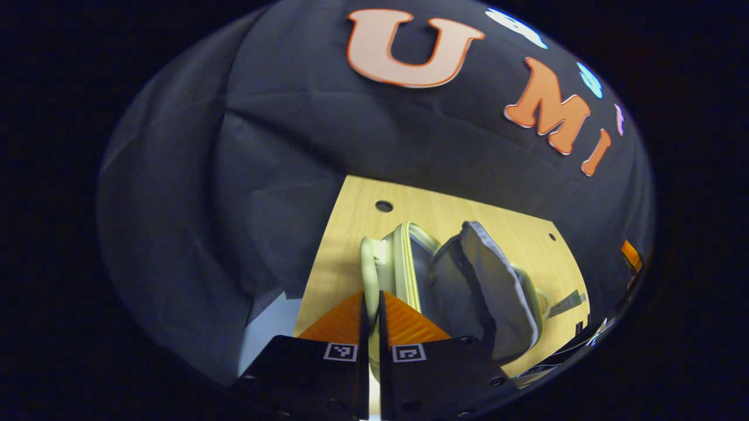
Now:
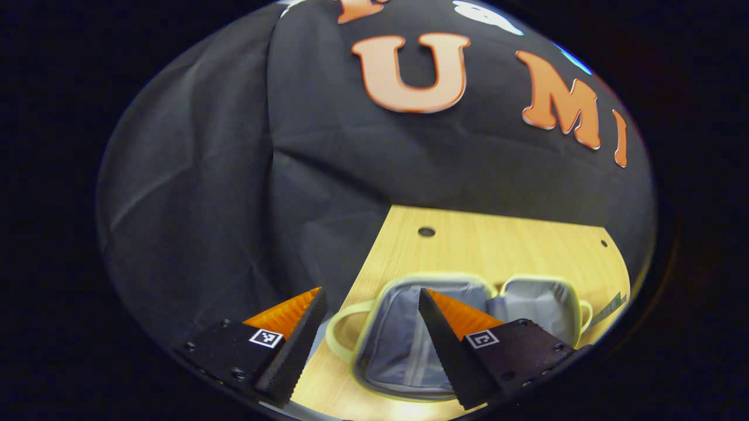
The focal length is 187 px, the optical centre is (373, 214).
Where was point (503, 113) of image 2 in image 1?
[486, 104]
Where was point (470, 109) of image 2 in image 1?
[453, 94]
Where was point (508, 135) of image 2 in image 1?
[483, 124]
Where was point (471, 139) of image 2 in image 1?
[445, 120]
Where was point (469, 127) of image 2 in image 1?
[446, 108]
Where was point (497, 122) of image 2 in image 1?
[475, 109]
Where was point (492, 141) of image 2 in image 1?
[465, 126]
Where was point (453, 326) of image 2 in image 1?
on the gripper
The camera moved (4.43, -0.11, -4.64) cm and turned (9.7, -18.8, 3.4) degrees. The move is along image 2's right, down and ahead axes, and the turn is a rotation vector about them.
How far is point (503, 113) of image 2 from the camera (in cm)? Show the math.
Same point in image 1: (486, 104)
Lens distortion: too large to triangulate
Depth by eye: about 35.2 cm
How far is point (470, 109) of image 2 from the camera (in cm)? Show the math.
Same point in image 1: (453, 94)
Lens distortion: too large to triangulate
Depth by eye: about 38.4 cm
